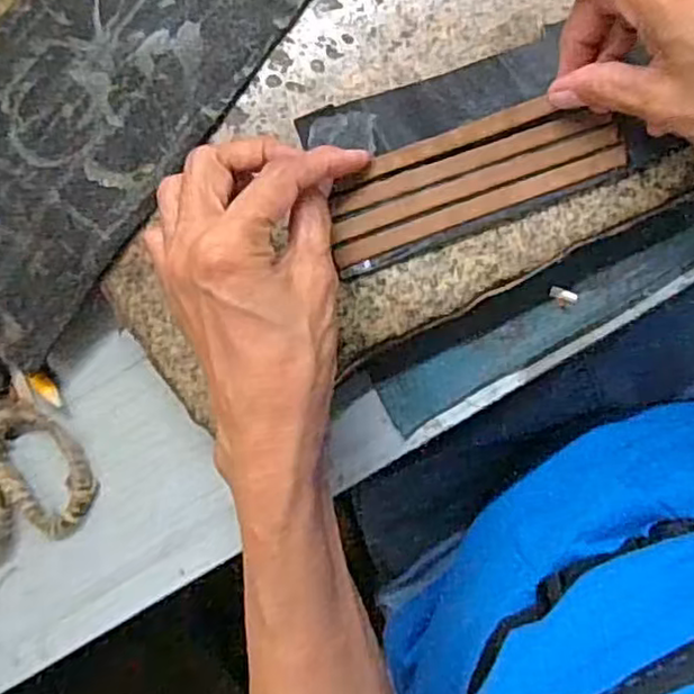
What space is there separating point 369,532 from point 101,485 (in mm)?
175

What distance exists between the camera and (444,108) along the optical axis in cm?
32.8

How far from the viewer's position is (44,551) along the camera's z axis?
16.12 inches

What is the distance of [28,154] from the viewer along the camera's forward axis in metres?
0.365

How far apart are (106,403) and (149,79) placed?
165 millimetres

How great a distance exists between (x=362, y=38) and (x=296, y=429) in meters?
0.182

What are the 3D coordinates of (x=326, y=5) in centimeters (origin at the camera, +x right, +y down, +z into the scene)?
(-0.9, -16.7, 33.6)

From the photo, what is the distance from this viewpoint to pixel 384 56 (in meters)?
0.333

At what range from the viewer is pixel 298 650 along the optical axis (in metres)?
0.324

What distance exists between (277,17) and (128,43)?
0.074 metres

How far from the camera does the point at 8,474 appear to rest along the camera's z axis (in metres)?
0.402

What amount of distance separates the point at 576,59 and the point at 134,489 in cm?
29.6

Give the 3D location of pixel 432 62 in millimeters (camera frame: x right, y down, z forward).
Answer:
(41, -136, 329)

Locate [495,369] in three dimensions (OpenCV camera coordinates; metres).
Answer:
(0.073, 0.007, 0.357)

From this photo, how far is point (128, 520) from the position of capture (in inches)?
15.75

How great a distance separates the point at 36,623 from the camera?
1.346 ft

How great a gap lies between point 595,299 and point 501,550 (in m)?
0.148

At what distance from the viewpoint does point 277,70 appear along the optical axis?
1.128 feet
